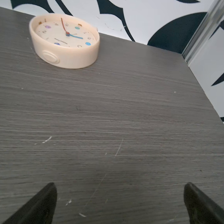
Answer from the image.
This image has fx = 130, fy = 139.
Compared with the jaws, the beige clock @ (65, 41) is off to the left.
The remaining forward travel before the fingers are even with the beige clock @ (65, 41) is 19.0 centimetres.
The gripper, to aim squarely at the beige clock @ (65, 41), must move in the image up.
